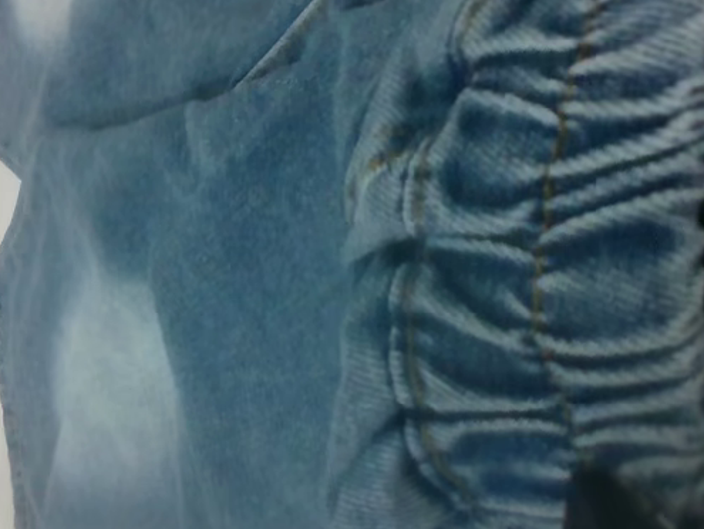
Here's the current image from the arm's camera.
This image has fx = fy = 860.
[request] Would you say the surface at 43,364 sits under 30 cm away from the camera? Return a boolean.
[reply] false
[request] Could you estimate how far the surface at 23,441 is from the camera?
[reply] The distance from the camera to the surface at 23,441 comes out to 54.0 cm.
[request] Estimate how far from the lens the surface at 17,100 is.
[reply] From the look of it, the surface at 17,100 is 46.5 cm from the camera.
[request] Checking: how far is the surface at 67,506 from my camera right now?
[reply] The distance from the camera to the surface at 67,506 comes out to 47.6 cm.
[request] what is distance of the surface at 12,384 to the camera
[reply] Measured from the camera, the surface at 12,384 is 54.3 cm away.
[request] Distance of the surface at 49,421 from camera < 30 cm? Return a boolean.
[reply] false
